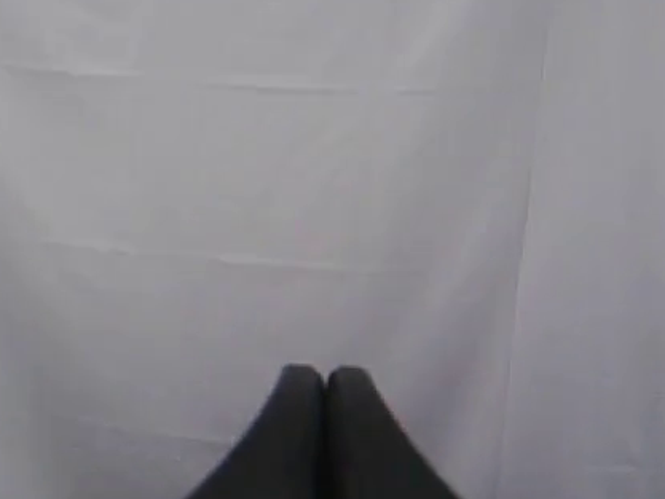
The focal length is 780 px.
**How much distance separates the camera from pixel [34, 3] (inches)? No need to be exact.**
~39 inches.

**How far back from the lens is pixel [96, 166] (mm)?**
~1048 millimeters.

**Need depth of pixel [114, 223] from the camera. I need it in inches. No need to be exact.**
~42 inches.

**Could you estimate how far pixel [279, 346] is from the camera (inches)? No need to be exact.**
~44 inches.

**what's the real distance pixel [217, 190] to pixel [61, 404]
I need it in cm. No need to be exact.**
~39 centimeters.

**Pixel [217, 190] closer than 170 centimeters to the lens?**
Yes.

